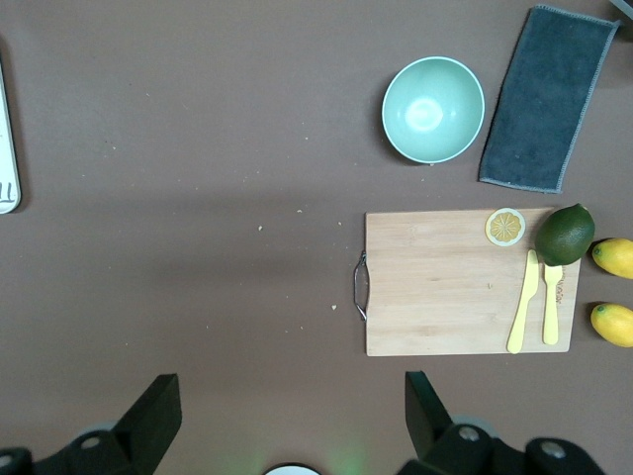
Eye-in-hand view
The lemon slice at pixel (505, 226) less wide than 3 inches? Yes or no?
yes

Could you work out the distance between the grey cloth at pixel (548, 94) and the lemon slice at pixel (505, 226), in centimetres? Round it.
The 3D distance between the grey cloth at pixel (548, 94) and the lemon slice at pixel (505, 226) comes to 19 centimetres.

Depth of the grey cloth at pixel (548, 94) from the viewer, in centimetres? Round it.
The camera sees the grey cloth at pixel (548, 94) at a depth of 53 centimetres.

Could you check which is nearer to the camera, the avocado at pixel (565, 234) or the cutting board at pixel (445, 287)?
Of the avocado at pixel (565, 234) and the cutting board at pixel (445, 287), the camera is closer to the avocado.

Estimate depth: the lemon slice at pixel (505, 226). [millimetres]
From the lens, the lemon slice at pixel (505, 226) is about 566 millimetres away.

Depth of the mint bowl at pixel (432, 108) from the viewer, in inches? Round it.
The depth of the mint bowl at pixel (432, 108) is 21 inches.

